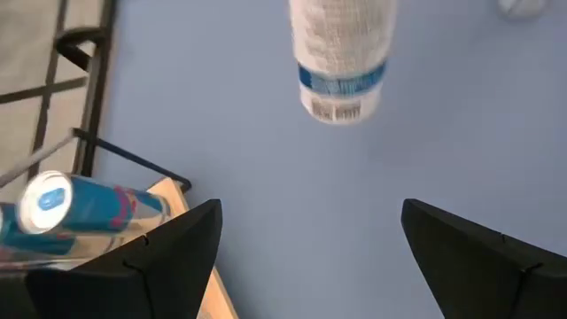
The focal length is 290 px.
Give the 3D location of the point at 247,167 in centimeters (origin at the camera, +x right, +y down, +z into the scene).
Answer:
(-5.6, 0.6, 41.8)

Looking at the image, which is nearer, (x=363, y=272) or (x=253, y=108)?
(x=363, y=272)

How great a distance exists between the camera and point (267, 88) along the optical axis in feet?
1.453

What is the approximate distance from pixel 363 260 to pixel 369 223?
0.148ft

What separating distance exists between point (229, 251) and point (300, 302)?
114 millimetres

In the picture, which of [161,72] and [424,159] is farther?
[161,72]

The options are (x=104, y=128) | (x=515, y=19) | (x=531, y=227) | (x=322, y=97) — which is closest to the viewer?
(x=322, y=97)

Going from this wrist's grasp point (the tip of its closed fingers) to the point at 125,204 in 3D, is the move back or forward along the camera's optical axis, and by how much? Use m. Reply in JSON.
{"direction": "forward", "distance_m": 0.176}

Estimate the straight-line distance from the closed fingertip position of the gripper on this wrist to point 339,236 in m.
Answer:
0.266

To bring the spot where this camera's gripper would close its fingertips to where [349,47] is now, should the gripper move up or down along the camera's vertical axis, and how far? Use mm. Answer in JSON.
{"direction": "up", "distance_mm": 84}

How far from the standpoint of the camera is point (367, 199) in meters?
0.366

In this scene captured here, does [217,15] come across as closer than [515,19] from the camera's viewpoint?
No

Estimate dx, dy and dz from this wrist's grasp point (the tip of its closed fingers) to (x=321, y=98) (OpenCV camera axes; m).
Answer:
(0.014, -0.064, 0.091)

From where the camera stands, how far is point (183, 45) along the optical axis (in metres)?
0.509

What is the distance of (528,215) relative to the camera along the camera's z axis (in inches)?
12.56

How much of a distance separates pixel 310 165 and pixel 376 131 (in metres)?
0.102

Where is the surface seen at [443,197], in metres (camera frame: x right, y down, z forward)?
(0.191, 0.042, 0.346)

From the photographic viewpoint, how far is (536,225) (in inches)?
12.37

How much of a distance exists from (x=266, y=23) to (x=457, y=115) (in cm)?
32.6

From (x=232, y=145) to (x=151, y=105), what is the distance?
17.1 centimetres

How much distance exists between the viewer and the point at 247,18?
0.490 m

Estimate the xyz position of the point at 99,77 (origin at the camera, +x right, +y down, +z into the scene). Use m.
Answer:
(-0.333, -0.152, 0.508)

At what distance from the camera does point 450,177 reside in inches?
13.85

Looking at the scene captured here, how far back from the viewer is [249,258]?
374 mm

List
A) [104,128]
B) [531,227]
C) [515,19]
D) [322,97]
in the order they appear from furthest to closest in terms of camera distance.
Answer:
[104,128] > [515,19] > [531,227] > [322,97]

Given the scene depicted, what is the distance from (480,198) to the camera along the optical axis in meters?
0.336

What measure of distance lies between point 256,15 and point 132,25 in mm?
261
